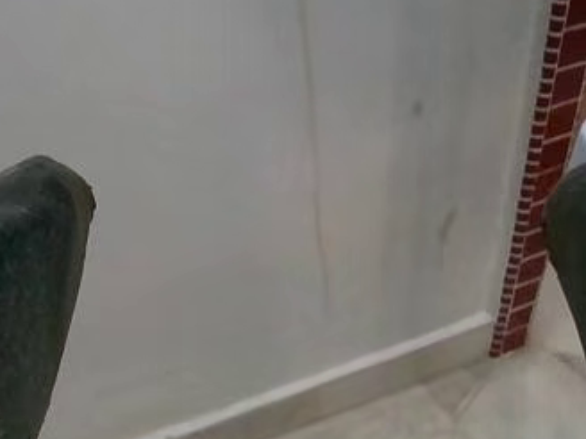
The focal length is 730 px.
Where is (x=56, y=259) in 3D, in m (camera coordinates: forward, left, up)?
(0.085, 0.028, -0.005)

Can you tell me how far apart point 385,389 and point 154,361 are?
1.216 feet

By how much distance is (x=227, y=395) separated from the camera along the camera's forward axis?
99.5 cm

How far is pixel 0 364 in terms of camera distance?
0.071 metres

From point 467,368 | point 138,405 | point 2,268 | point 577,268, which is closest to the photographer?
point 2,268

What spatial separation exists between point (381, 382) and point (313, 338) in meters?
0.160

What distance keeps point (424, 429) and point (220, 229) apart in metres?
0.456

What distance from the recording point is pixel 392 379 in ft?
3.593

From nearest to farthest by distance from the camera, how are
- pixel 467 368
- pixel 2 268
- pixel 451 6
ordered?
pixel 2 268 < pixel 451 6 < pixel 467 368

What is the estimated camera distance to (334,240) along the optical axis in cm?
90.5

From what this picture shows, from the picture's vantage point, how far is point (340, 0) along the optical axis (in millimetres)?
734

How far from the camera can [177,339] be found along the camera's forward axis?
2.947ft

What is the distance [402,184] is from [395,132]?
0.252 feet

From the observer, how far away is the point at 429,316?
106.6cm

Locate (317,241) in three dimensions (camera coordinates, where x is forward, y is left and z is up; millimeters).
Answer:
(895, -28, -26)

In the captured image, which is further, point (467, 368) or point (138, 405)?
point (467, 368)

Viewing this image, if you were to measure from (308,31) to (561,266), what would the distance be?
26.29 inches

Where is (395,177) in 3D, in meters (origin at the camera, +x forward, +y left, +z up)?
(0.886, -0.124, 0.052)

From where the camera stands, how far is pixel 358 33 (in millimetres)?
763

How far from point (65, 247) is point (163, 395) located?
0.895 metres

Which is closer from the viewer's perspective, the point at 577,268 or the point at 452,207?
the point at 577,268

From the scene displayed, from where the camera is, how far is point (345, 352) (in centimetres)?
103.9

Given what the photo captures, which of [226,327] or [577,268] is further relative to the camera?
[226,327]
